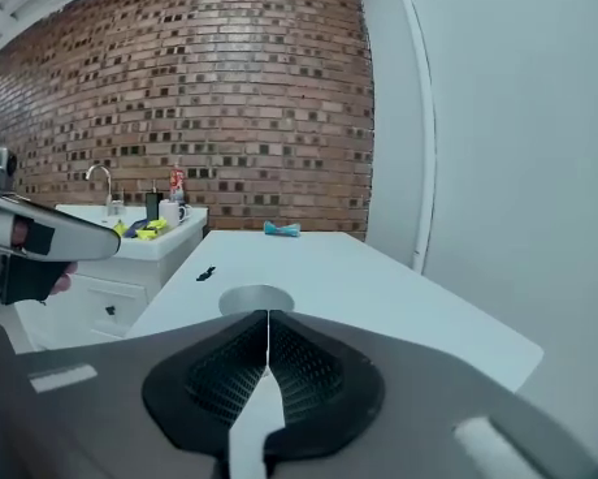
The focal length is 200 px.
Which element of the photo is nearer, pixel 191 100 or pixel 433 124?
pixel 433 124

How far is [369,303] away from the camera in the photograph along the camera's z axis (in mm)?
357

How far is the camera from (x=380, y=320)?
30.9 centimetres

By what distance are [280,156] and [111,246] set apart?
854 mm

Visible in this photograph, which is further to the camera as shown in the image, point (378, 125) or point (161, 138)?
point (378, 125)

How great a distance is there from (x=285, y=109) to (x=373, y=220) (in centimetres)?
70.4

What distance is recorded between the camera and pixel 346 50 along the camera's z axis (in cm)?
77.6

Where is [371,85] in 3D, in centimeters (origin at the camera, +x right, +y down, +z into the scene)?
(41.9, -80.3, 85.3)

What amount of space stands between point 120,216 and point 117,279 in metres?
0.499

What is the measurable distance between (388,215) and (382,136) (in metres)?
0.387

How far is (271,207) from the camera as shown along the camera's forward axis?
927mm

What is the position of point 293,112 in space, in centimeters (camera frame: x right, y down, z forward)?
(-1.2, -60.2, 82.2)

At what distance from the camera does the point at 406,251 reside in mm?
769

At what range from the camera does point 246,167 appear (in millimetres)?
852

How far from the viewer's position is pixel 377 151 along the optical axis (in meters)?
0.919

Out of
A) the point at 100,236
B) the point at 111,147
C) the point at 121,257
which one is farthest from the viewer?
the point at 111,147

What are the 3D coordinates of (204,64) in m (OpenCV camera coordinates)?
(-0.435, -0.857, 0.663)

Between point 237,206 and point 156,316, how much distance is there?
28.21 inches

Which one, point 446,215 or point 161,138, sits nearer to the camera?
point 446,215

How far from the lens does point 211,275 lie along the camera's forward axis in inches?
15.63

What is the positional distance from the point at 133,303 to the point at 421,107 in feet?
3.934

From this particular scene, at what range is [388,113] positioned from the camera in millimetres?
796

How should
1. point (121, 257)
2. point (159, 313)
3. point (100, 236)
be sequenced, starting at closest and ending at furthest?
1. point (100, 236)
2. point (159, 313)
3. point (121, 257)
